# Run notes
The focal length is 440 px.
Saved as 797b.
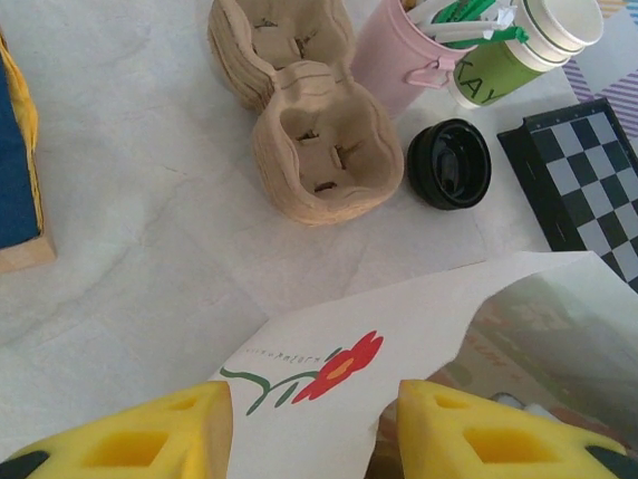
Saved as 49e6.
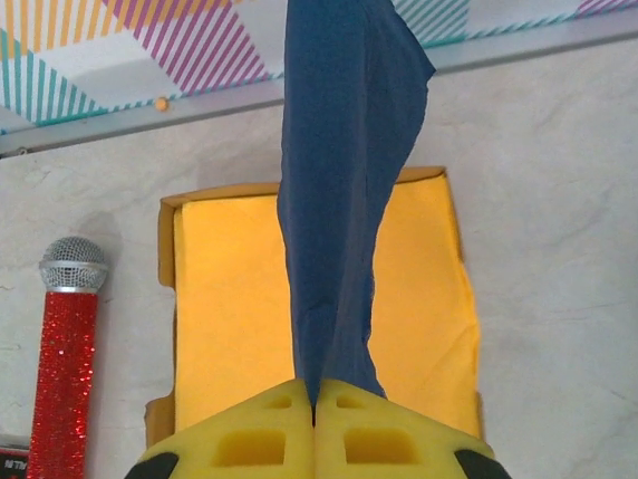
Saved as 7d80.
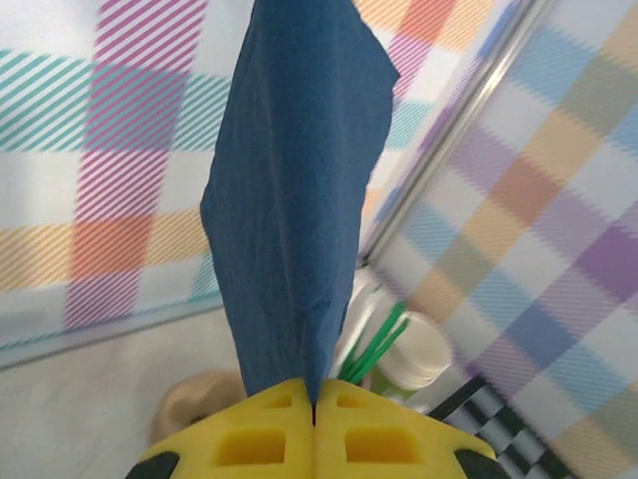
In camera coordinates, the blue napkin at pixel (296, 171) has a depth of 3 in.
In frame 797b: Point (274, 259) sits 15 in from the camera.
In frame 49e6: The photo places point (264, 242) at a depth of 13 in.
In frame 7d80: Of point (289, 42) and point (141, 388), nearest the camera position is point (289, 42).
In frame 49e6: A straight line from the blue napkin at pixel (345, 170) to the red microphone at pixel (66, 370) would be 13 in long.
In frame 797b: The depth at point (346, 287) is 16 in.
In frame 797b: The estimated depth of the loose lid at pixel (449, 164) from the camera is 18 in.
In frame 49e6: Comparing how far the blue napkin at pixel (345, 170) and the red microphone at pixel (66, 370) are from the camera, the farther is the red microphone.
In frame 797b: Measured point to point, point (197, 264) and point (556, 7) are 16 in apart.
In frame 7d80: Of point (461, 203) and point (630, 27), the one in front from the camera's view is point (630, 27).
